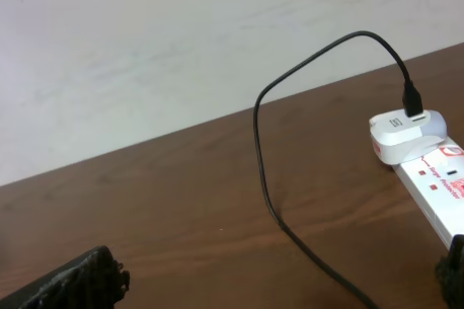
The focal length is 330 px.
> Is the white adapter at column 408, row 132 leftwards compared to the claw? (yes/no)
No.
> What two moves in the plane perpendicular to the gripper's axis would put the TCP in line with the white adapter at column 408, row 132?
Right by 13.0 cm, down by 4.4 cm.
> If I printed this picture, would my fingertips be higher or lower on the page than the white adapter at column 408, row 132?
Lower.
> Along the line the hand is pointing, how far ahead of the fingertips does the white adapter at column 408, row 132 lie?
22.5 cm.
